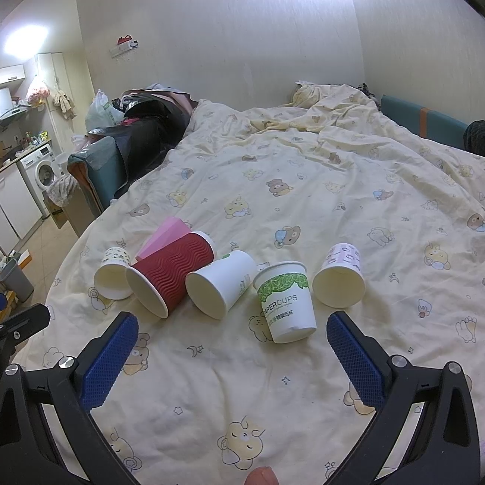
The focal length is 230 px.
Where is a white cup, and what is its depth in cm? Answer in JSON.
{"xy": [221, 289], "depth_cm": 26.2}
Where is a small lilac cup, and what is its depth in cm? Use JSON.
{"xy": [340, 278], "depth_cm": 26.0}
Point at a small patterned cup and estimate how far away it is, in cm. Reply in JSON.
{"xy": [113, 272], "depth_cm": 31.8}
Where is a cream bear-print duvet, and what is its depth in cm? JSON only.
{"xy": [353, 194], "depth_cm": 44.0}
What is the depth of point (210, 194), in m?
0.542
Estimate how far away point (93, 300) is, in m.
0.331
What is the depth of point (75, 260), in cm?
37.2
